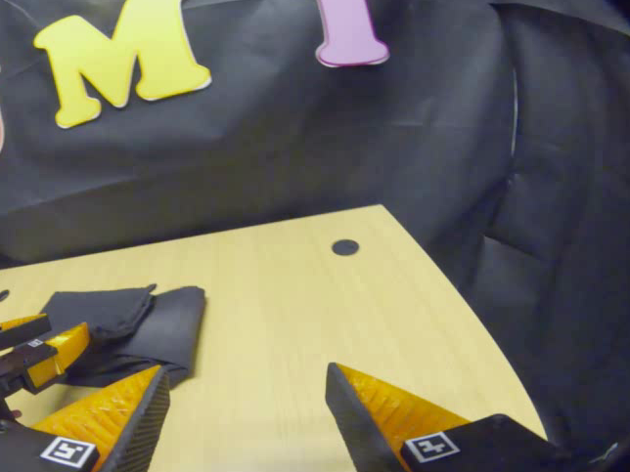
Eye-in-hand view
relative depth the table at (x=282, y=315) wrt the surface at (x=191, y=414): 15 centimeters
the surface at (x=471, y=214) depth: 79 centimeters
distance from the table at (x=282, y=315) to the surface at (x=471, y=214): 62 centimeters
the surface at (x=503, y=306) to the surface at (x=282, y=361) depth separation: 48 centimeters
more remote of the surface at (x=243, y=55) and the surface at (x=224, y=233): The surface at (x=224, y=233)
